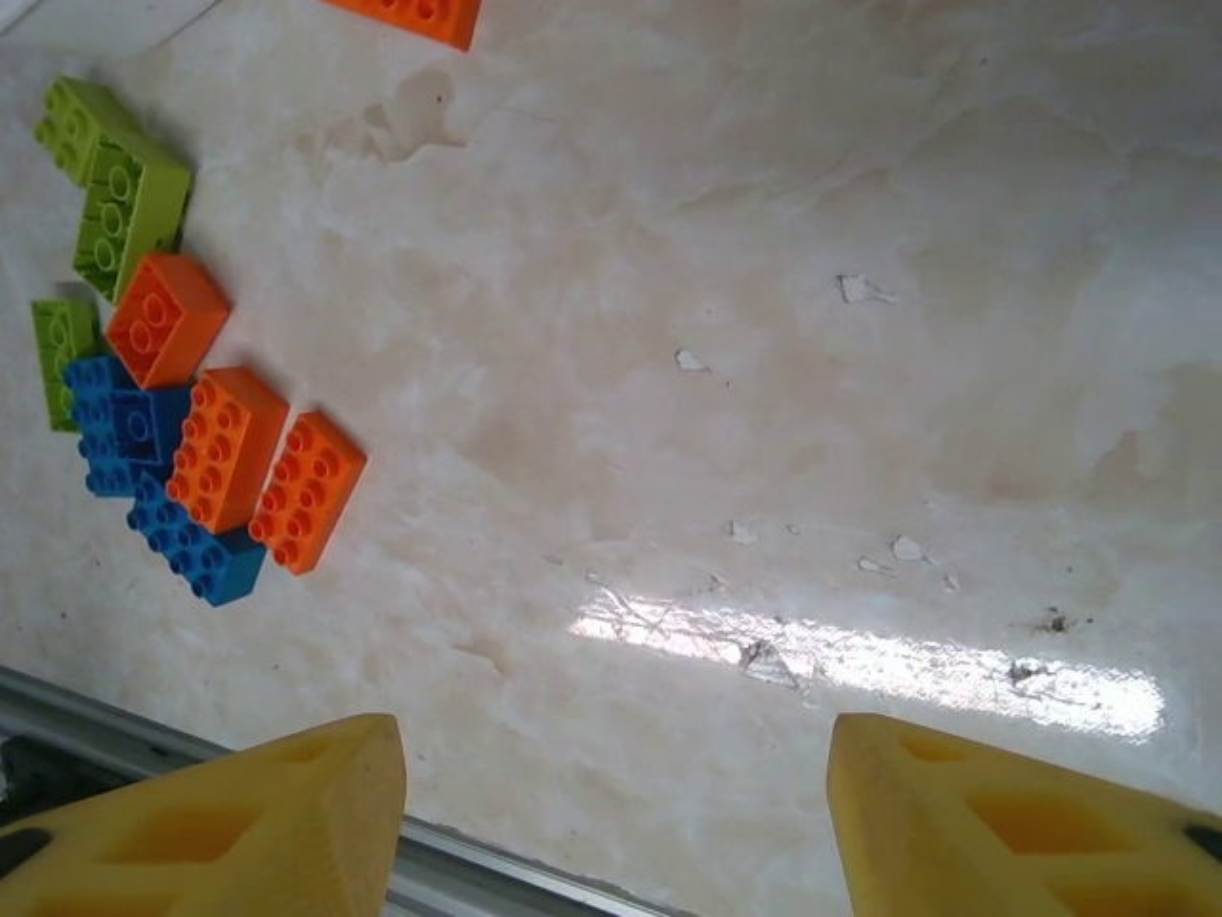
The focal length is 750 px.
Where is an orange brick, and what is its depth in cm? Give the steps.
Location: (172, 314)
Edge pixels: (132, 377), (199, 264)
Size in the image = sqrt((199 - 132)^2 + (377 - 264)^2) = 131 px
Actual size: about 5.6 cm
Depth = focal length * actual size / size in the image = 750 * 5.6 / 131 = 32.1 cm
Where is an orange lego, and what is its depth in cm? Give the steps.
Location: (319, 467)
Edge pixels: (273, 476), (341, 510)
Size in the image = sqrt((341 - 273)^2 + (510 - 476)^2) = 76 px
Actual size: about 3.1 cm
Depth = focal length * actual size / size in the image = 750 * 3.1 / 76 = 30.6 cm
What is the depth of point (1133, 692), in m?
0.189
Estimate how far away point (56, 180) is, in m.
0.350
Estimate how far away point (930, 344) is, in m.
0.195
